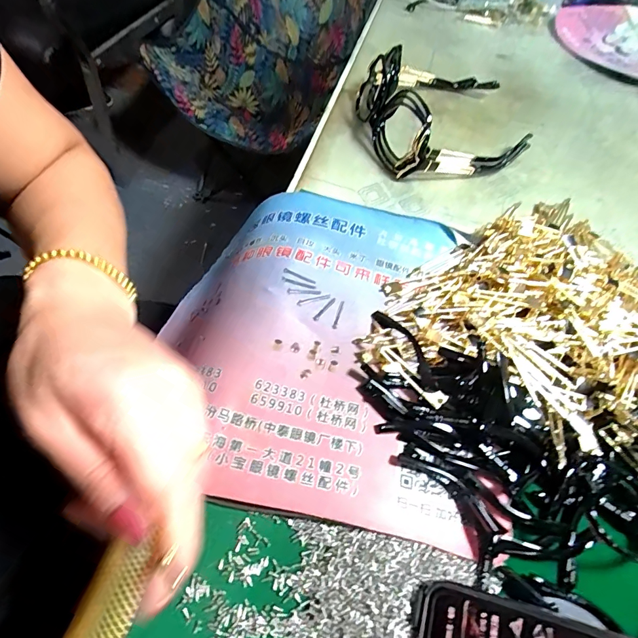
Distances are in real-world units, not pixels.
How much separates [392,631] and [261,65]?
1.38 meters

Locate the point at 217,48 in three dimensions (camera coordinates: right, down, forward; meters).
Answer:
(-0.289, -0.766, 1.140)

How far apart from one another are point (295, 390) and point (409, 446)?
0.268 ft

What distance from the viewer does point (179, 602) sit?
8.14 inches

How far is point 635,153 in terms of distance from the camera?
0.47 m

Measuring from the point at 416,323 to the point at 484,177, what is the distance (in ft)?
0.65

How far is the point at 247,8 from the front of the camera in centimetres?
112.5

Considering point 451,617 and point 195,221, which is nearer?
point 451,617

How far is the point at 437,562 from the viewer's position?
221 mm

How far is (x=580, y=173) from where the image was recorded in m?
0.43

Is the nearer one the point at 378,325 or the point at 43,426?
the point at 43,426

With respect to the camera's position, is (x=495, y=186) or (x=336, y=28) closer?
(x=495, y=186)

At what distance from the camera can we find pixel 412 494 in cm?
24.2

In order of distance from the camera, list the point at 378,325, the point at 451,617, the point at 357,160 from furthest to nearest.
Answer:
the point at 357,160
the point at 378,325
the point at 451,617

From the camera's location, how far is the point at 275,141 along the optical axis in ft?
3.39

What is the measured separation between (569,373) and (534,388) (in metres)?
0.03

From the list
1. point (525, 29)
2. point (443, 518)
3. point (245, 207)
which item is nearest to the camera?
point (443, 518)

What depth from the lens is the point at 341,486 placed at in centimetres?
23.8

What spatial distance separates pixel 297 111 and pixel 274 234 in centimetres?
96.6

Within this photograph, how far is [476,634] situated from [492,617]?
0.035 ft

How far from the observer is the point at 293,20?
3.833ft

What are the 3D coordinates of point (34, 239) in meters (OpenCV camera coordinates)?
(-0.202, -0.057, 0.286)

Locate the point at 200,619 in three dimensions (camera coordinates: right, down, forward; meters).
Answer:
(-0.061, 0.153, 0.205)
